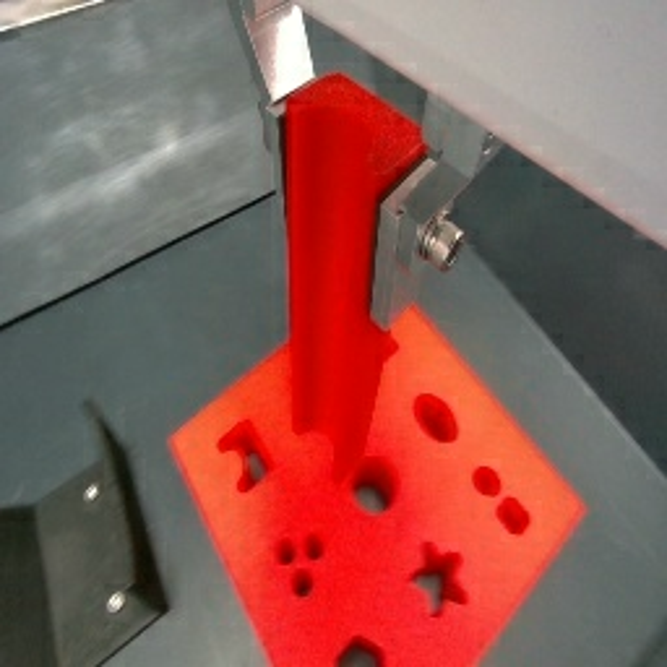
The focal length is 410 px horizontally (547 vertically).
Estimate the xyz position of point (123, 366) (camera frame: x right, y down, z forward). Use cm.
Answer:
(-20.7, 2.5, 41.4)

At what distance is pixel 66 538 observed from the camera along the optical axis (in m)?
0.333

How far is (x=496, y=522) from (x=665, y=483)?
0.190 meters

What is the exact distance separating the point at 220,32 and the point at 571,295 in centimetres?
45.7

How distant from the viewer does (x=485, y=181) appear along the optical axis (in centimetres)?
45.3

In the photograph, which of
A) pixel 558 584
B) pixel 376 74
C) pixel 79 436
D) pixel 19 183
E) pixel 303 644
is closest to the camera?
pixel 303 644

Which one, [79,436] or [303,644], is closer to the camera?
[303,644]

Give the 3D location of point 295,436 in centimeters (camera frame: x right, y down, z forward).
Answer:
(-2.4, 6.2, 32.7)

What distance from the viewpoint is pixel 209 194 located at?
49.5 centimetres

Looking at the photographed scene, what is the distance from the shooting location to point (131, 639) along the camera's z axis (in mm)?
304

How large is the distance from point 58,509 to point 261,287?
246 millimetres

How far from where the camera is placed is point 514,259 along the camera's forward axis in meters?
0.444

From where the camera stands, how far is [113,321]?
0.439 meters

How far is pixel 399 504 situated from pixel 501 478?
0.082 meters

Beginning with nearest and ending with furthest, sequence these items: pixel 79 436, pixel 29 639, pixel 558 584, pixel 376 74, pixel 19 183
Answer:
pixel 29 639 < pixel 558 584 < pixel 79 436 < pixel 19 183 < pixel 376 74

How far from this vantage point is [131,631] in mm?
304

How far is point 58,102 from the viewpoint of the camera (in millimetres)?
437

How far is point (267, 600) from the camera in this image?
0.901ft

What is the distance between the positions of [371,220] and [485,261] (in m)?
0.394

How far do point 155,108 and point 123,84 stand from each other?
3.6cm

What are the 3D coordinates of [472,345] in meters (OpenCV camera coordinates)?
(0.154, 0.009, 0.427)

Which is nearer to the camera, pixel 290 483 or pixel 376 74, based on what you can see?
pixel 290 483
